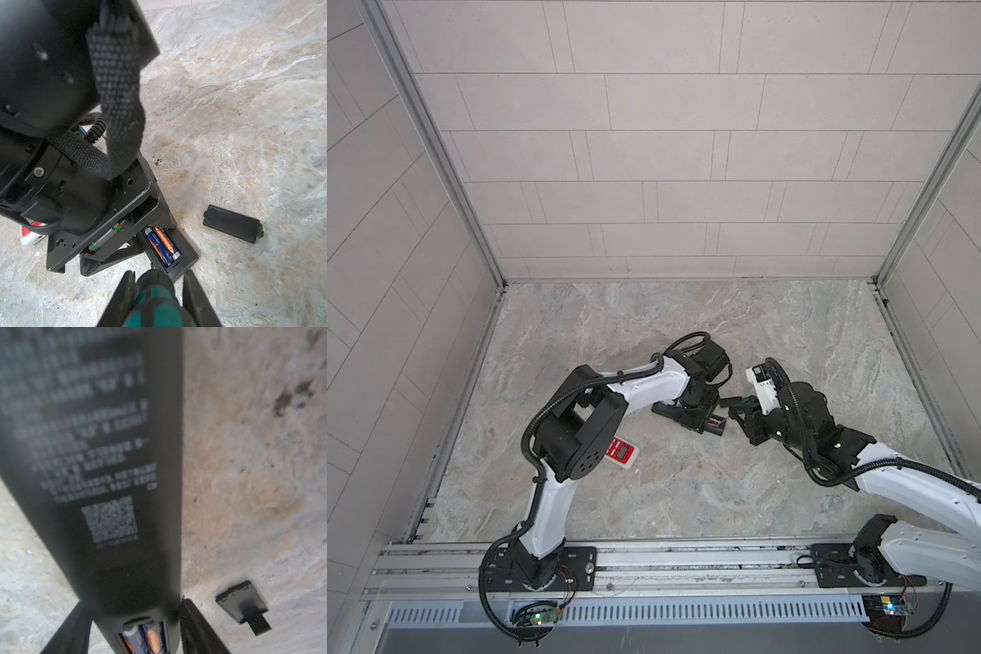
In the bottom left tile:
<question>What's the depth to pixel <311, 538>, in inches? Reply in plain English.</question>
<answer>I'd say 4.3 inches.</answer>
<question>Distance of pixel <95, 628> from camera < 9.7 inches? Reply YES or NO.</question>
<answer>YES.</answer>
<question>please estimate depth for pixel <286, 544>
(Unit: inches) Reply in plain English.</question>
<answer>4.2 inches from the camera.</answer>
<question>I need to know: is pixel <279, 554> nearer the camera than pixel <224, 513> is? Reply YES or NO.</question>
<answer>NO.</answer>
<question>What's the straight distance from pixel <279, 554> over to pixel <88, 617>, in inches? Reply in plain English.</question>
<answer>Roughly 4.1 inches.</answer>
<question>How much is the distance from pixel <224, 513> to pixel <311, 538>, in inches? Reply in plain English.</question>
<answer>Looks like 2.4 inches.</answer>
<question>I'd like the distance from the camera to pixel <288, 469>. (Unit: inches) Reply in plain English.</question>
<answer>About 3.0 inches from the camera.</answer>
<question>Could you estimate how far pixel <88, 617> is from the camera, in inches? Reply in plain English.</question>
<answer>Approximately 3.0 inches.</answer>
